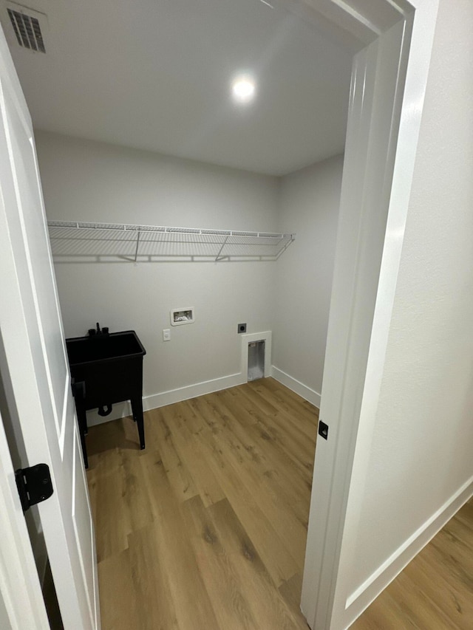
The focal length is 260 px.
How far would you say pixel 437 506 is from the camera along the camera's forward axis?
54.9 inches

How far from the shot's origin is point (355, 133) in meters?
0.66

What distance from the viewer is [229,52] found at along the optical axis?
1036 millimetres

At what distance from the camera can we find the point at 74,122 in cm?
158

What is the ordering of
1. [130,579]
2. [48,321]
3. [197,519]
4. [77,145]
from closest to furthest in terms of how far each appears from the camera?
[48,321]
[130,579]
[197,519]
[77,145]

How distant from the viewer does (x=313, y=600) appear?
1025 millimetres

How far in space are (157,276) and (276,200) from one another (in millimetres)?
1500

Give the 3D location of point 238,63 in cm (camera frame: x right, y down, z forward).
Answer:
(1, -106, 109)

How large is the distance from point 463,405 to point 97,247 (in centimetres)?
250

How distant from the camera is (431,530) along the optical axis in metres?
1.39

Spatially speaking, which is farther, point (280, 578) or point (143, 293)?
point (143, 293)

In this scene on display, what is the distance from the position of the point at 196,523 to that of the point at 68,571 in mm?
1075

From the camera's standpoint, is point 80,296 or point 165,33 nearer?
point 165,33

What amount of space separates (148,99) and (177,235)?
1.04 metres

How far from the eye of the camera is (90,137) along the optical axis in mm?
1811

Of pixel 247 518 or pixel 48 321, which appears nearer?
pixel 48 321

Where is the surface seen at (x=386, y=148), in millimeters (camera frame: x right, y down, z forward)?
(346, -387, 599)

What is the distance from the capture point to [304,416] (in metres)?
2.43

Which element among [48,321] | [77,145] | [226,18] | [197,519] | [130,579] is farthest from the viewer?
[77,145]

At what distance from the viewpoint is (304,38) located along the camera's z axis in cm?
96

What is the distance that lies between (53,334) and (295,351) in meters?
2.34

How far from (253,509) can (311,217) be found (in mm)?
2339

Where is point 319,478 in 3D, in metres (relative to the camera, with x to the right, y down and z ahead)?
(0.29, 0.58, 0.91)
